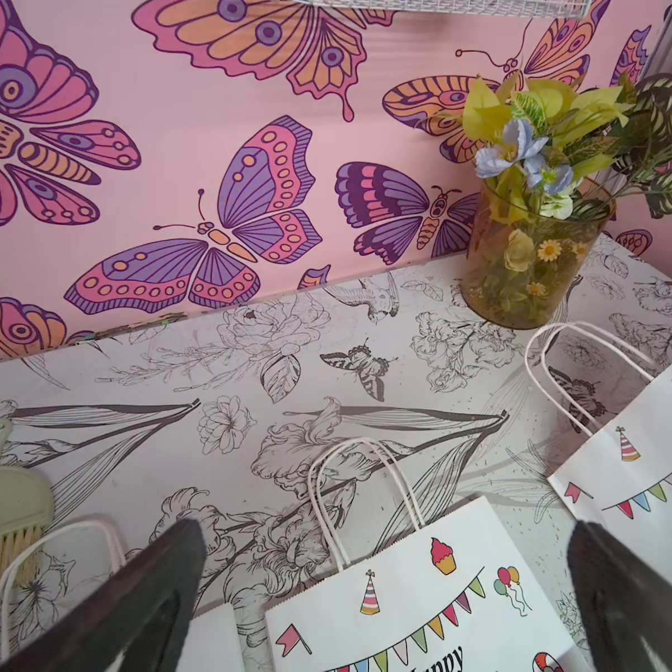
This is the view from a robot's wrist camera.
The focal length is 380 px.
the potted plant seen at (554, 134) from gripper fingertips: 41.1 centimeters
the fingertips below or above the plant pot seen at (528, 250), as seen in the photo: below
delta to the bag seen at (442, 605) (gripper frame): right by 4.1 centimeters, down by 22.1 centimeters, forward by 10.7 centimeters
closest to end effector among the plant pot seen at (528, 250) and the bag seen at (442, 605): the bag
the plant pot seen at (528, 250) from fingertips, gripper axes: right by 16.4 centimeters, down by 3.6 centimeters, forward by 37.6 centimeters
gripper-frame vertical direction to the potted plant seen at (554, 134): up
